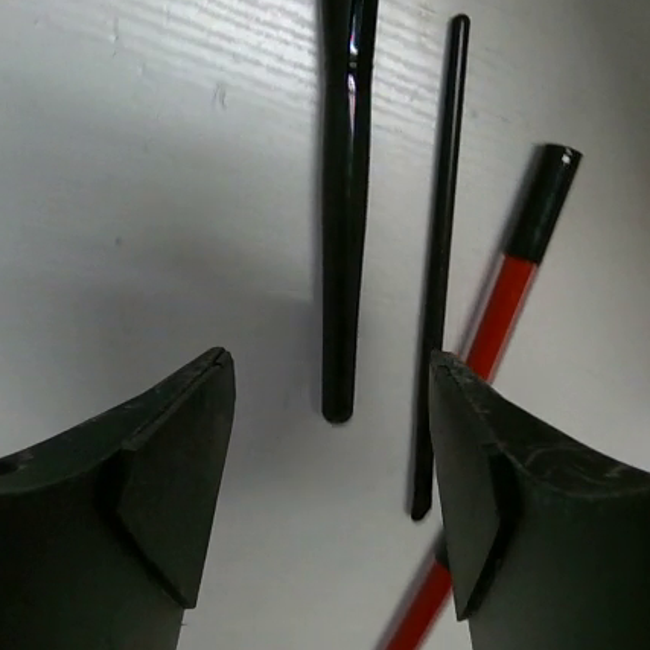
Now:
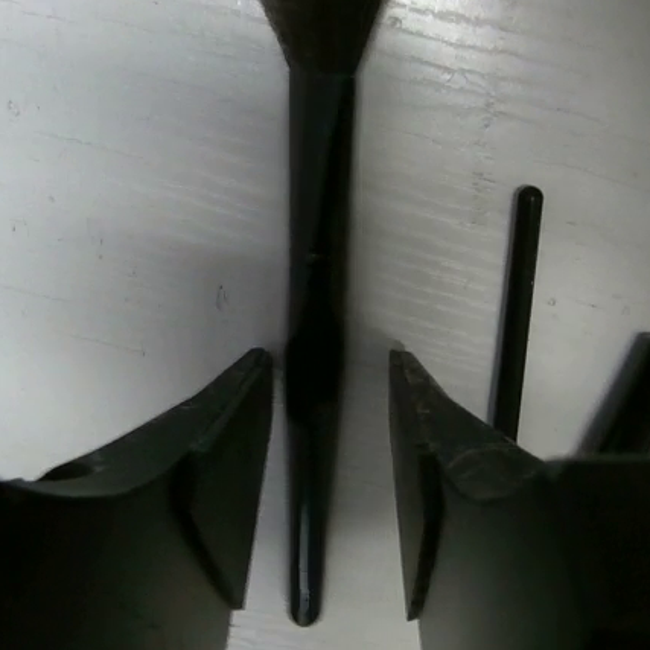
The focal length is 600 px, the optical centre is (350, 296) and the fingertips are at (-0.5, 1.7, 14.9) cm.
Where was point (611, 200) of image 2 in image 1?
[514, 32]
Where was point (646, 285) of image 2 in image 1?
[539, 101]
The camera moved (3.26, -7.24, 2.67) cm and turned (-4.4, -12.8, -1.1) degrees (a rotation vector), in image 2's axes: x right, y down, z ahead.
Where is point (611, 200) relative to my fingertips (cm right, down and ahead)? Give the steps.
Same point in image 1: (514, 32)
Lens distortion: small
Without the rotation = (514, 32) rotated by (4.4, 12.8, 1.1) degrees = (687, -49)
Shift in y = -49 - 200 = -249 px
Pixels from centre = -49 - 296 = -345 px
Depth = (focal length × move down - pixels from centre × move ahead) / shift = (600 × (-7.24) - (-345) × 2.67) / (-249) = (-4344 - (-921.15)) / (-249) = -3422.85 / (-249) = 13.7 cm
Right of the camera = (x - centre x) × depth / focal length = (611 - 350) × 13.7 / 600 = 6.0 cm
Down from the camera = (y - centre y) × depth / focal length = (200 - 296) × 13.7 / 600 = -2.2 cm
From the fingertips = (right, down, depth) - fingertips = (6.0, -2.2, 13.7) - (-0.5, 1.7, 14.9) = (6.5, -3.9, -1.2) cm
Is that point where the fingertips would close? no
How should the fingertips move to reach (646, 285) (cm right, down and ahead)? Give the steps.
Same point in image 1: (539, 101)
Lens distortion: small
Without the rotation = (539, 101) rotated by (4.4, 12.8, 1.1) degrees = (714, 30)
Shift in y = 30 - 285 = -255 px
Pixels from centre = 30 - 296 = -266 px
Depth = (focal length × move down - pixels from centre × move ahead) / shift = (600 × (-7.24) - (-266) × 2.67) / (-255) = (-4344 - (-710.22)) / (-255) = -3633.78 / (-255) = 14.3 cm
Right of the camera = (x - centre x) × depth / focal length = (646 - 350) × 14.3 / 600 = 7.1 cm
Down from the camera = (y - centre y) × depth / focal length = (285 - 296) × 14.3 / 600 = -0.3 cm
From the fingertips = (right, down, depth) - fingertips = (7.1, -0.3, 14.3) - (-0.5, 1.7, 14.9) = (7.6, -2.0, -0.6) cm
Is that point where the fingertips would close? no
